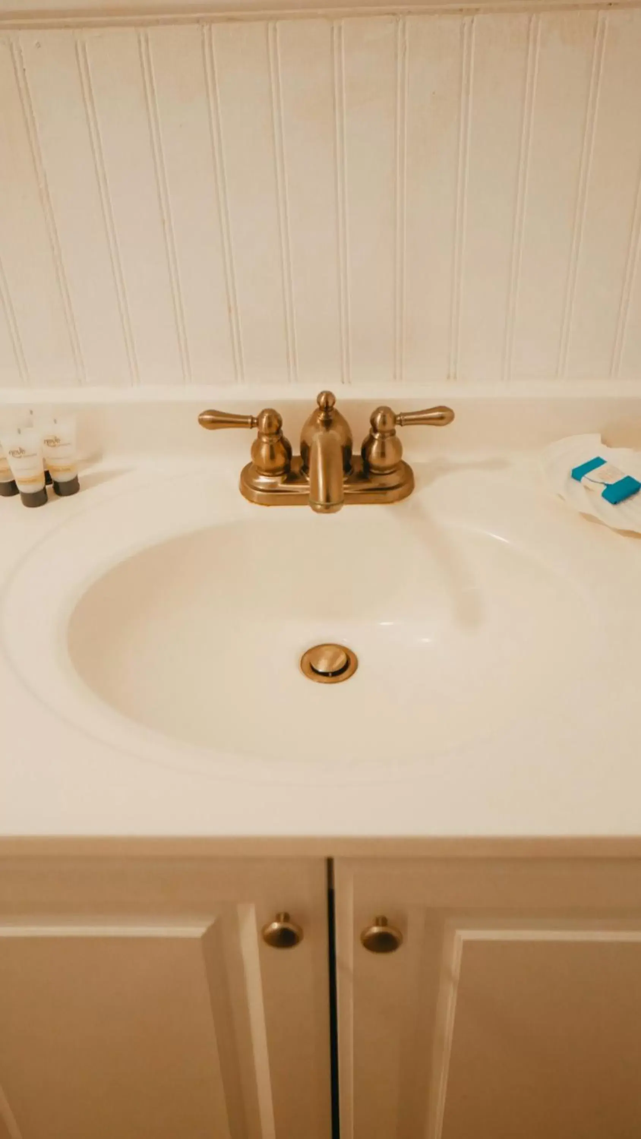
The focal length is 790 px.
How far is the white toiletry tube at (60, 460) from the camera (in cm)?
83.3
